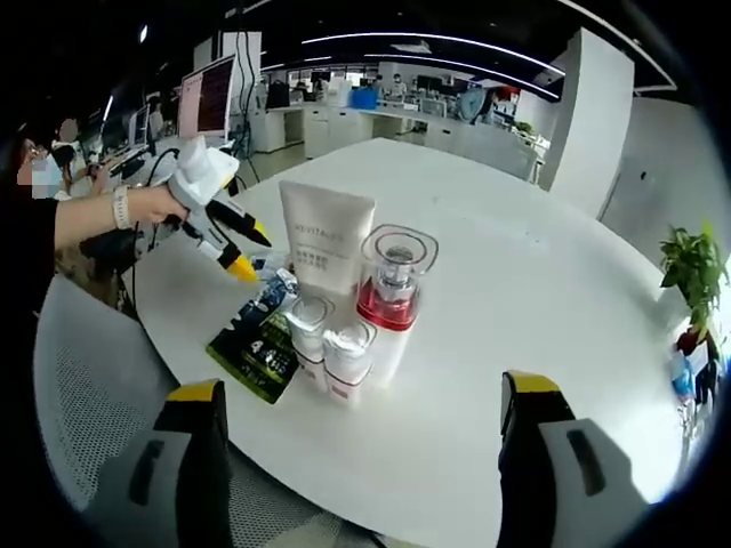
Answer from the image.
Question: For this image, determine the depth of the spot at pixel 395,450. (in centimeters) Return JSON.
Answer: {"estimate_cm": 17.4}

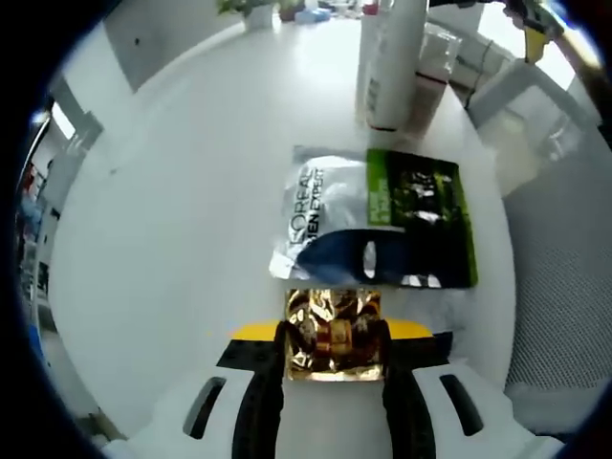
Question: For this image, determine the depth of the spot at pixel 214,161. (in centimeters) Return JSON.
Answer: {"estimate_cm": 17.6}

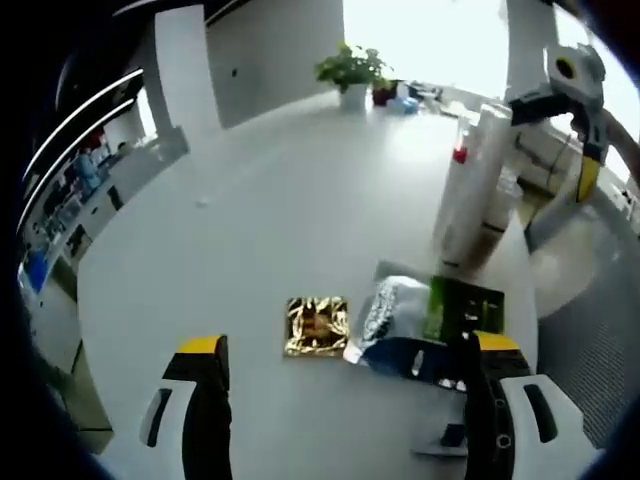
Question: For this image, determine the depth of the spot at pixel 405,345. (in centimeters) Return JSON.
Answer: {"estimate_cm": 17.2}

